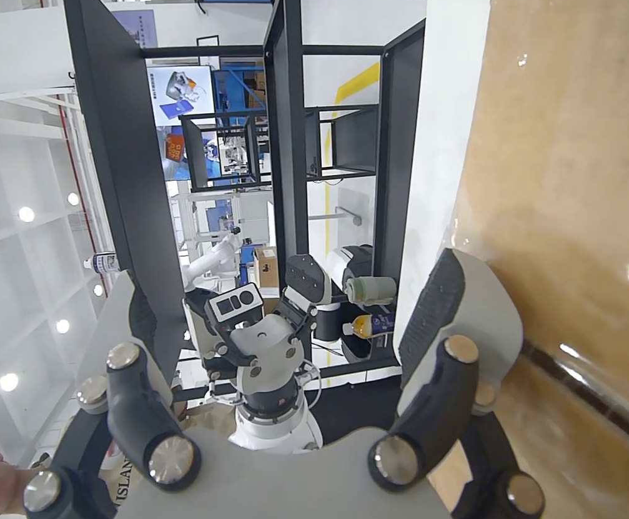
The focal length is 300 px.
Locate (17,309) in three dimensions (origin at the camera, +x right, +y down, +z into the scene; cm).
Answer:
(-375.0, 65.2, 359.7)

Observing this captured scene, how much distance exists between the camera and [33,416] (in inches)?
144.33

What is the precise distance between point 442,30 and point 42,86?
13.888 feet

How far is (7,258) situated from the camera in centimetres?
349.7

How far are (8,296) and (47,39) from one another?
301.8 cm

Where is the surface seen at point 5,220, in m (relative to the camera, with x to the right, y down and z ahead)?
(-3.867, -0.460, 3.462)

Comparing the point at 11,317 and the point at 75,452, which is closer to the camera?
the point at 75,452

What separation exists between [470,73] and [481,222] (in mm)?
283

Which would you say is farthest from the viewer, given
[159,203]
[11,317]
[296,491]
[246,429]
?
[11,317]

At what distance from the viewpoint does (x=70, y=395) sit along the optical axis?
4093mm

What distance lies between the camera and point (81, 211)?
480.7cm

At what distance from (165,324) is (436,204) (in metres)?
0.60

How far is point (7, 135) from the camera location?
3480mm

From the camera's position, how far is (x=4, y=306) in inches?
134.94

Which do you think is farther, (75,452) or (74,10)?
(74,10)

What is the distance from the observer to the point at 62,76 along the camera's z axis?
2.83 m

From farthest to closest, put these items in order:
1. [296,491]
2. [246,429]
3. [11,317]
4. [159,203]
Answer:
[11,317]
[159,203]
[246,429]
[296,491]

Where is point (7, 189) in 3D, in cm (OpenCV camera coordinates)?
(-390.3, -86.3, 348.1)

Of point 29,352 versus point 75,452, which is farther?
point 29,352

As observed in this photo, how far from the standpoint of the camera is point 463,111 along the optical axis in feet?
1.08

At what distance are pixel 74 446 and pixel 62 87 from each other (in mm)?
4279

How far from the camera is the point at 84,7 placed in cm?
39.8

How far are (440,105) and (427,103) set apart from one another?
2.7 cm
